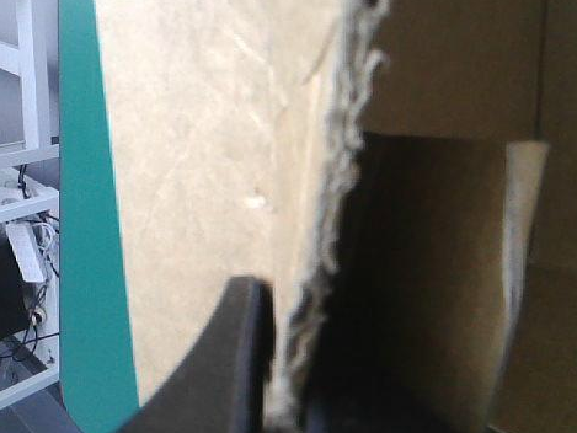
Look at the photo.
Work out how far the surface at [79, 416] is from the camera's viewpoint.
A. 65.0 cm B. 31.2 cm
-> A
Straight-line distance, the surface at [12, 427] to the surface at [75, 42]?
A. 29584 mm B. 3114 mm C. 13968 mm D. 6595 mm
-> B
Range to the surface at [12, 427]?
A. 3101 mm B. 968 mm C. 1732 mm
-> A
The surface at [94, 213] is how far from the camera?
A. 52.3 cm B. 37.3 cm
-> A
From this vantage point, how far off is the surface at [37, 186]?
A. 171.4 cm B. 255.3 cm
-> B
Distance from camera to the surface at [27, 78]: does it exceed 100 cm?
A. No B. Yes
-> B
